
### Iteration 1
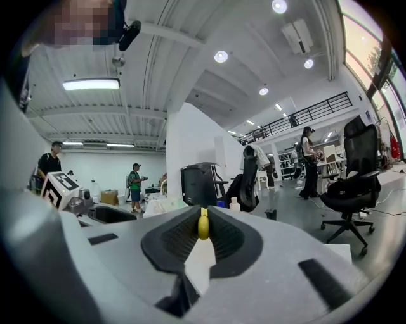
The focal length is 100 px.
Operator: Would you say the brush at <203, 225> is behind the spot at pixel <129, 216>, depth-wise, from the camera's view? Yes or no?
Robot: no

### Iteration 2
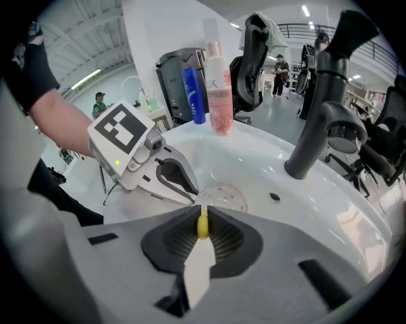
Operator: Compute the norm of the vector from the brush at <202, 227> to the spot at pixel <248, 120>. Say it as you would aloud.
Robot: one hundred forty-nine centimetres
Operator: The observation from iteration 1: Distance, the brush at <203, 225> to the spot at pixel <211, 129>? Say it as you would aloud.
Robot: three hundred eighty-seven centimetres
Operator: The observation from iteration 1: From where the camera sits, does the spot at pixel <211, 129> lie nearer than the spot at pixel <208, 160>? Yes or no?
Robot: no
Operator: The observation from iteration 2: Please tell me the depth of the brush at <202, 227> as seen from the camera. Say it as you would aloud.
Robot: nine centimetres
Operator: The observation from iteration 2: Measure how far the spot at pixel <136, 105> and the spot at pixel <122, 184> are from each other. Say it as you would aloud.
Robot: two hundred eighty-six centimetres
